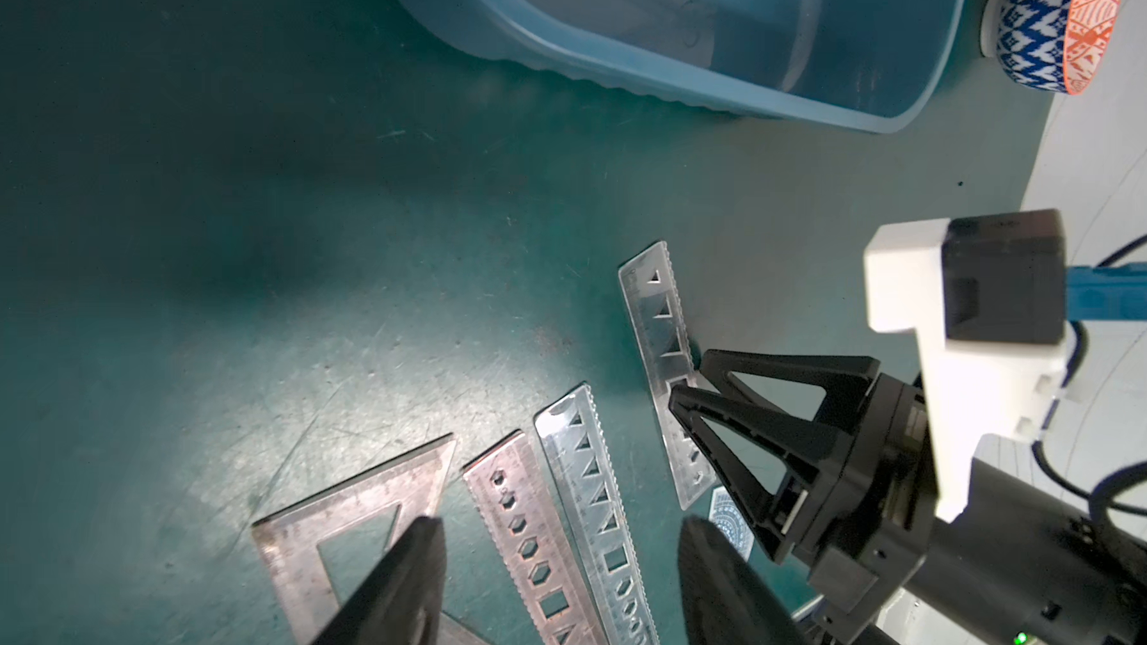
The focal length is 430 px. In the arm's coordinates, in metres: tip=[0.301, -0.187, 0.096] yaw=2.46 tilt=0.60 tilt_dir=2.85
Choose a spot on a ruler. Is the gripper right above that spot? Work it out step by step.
Ruler: pixel (568, 423)
Going straight down, the gripper lands at: (444, 391)
Gap right in the picture ≈ 0.056 m
Gap up in the picture ≈ -0.029 m
Picture right, in the arm's axes = (cos(yaw), sin(yaw)) = (cos(2.46), sin(2.46)) = (-0.777, 0.630)
Picture up, in the arm's axes = (-sin(yaw), cos(yaw)) = (-0.630, -0.777)
Move = gap right × picture right + gap up × picture up = 0.056 × (-0.777, 0.630) + (-0.029) × (-0.630, -0.777) = (-0.025, 0.058) m
Goal = tip + move = (0.301, -0.187) + (-0.025, 0.058) = (0.276, -0.129) m
Distance to move = √((-0.025)² + 0.058²) = 0.063 m
Lined up (within 0.02 m)? 0.063 ≥ 0.02, so no
